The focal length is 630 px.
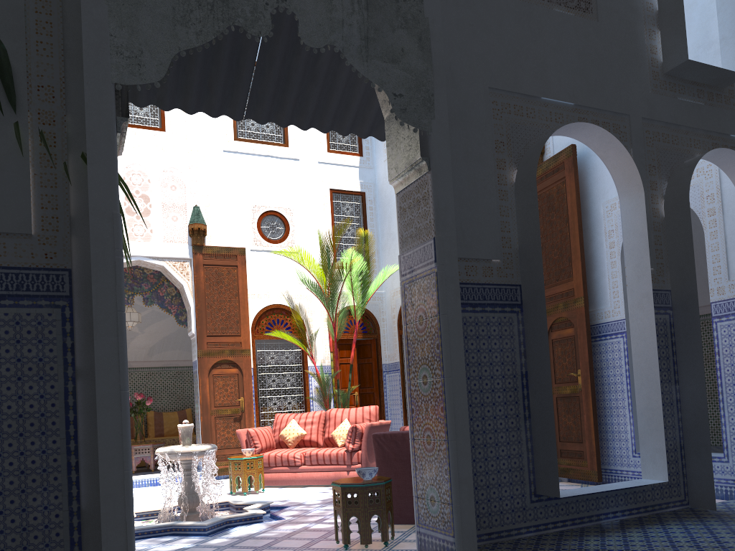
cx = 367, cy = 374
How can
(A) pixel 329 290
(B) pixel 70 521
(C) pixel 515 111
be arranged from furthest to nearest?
(A) pixel 329 290 → (C) pixel 515 111 → (B) pixel 70 521

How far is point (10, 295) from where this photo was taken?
6.42 feet

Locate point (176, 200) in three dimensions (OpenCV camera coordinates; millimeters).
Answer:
(-2055, -1873, 6755)

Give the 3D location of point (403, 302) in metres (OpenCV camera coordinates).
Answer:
(0.15, -0.29, 2.54)

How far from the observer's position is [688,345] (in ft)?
10.3

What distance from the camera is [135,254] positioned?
653cm

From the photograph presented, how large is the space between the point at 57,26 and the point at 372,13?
1.06 metres

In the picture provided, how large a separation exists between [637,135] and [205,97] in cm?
214

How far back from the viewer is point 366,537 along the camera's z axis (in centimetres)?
303

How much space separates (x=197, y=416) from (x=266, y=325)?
126 centimetres

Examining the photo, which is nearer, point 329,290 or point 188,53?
point 188,53

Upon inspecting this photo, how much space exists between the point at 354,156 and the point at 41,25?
234 inches

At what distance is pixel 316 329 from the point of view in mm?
7344

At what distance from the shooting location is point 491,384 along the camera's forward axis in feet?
8.88

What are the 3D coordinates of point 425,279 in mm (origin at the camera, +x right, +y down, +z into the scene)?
(221, -360, 2373)

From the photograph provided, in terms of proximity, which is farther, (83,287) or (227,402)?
(227,402)

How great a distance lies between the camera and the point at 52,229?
2.02 metres

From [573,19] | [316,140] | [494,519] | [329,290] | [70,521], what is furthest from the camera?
[316,140]

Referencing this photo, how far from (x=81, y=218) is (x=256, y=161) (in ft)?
17.9

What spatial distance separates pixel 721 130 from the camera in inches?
137

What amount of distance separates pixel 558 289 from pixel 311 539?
277cm

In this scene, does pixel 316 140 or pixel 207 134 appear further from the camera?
pixel 316 140

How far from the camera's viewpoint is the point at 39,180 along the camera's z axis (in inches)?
79.3
